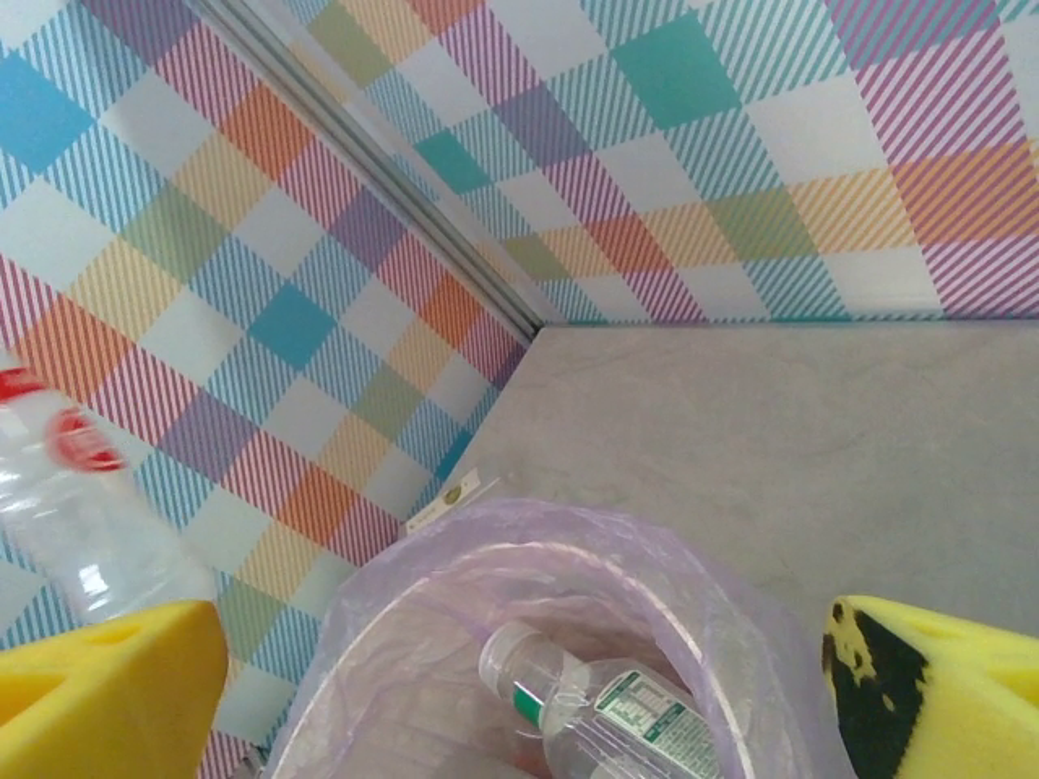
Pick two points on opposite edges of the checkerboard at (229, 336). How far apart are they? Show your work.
True span ≈ 48.9 cm
Edge pixels: (83, 404), (428, 244)
Span in pixels = sqrt((428 - 83)^2 + (404 - 244)^2) = 380 px
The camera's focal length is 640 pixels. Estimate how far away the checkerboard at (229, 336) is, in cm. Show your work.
Depth = focal length * true span / span in pixels = 640 * 48.9 / 380 = 82.4 cm
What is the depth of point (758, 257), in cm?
66.0
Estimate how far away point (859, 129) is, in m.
0.487
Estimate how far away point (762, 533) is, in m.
0.565
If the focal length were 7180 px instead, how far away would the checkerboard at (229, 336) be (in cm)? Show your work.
Depth = focal length * true span / span in pixels = 7180 * 48.9 / 380 = 924.0 cm
